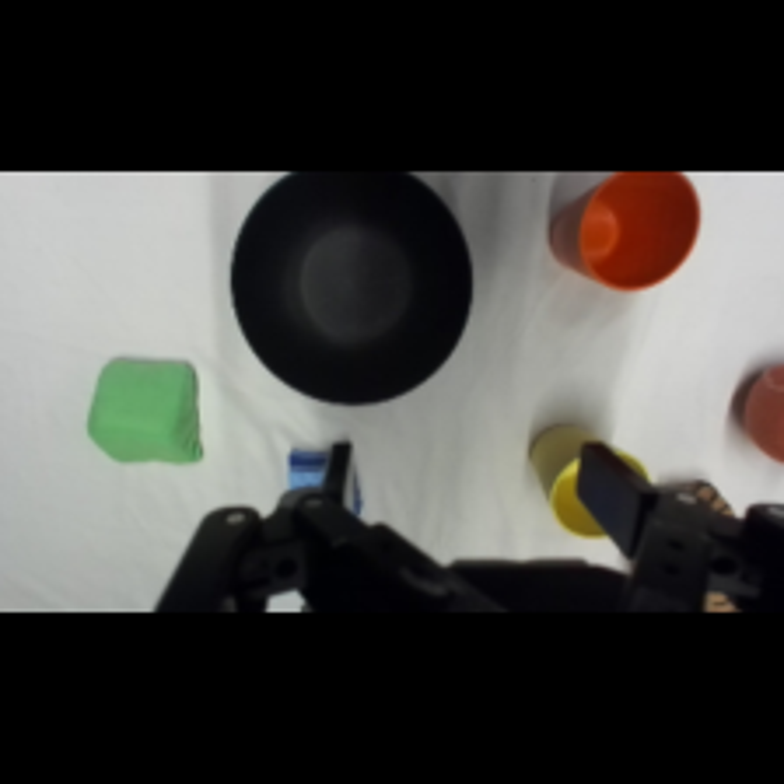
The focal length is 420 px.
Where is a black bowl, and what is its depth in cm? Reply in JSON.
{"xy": [351, 288], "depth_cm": 36.4}
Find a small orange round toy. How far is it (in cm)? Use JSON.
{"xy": [764, 400], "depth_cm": 35.9}
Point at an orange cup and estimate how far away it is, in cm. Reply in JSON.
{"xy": [631, 232], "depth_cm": 33.5}
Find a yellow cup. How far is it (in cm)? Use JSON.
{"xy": [558, 453], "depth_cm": 35.9}
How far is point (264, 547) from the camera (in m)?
0.098
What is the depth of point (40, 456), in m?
0.408
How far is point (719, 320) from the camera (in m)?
0.378
